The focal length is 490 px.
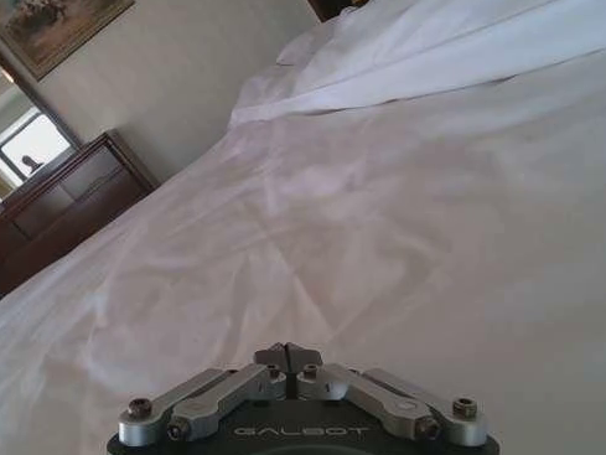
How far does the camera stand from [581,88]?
35.3cm

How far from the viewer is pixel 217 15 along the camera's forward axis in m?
3.196

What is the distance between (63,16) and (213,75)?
0.987m

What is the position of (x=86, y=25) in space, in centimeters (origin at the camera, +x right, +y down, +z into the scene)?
(-136.4, -127.4, 298.6)

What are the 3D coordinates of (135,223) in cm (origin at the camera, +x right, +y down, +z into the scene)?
(-36.0, -0.8, 102.1)

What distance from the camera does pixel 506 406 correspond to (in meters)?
0.185

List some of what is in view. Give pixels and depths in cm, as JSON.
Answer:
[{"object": "bed", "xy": [390, 231], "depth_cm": 36.0}, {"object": "dark dresser", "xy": [56, 212], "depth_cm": 275.5}]

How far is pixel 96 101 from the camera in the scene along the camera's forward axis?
3108 mm

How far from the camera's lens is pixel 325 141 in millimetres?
634

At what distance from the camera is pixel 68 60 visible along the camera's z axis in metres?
3.008

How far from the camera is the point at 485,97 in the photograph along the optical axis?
44.7cm

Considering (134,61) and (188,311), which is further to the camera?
(134,61)

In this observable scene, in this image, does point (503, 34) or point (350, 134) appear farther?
point (350, 134)

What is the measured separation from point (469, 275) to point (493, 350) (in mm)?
60

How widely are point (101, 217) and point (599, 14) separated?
9.354 ft

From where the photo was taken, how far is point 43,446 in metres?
0.427

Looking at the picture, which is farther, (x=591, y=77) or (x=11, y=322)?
(x=11, y=322)

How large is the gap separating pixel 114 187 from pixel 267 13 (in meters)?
1.550
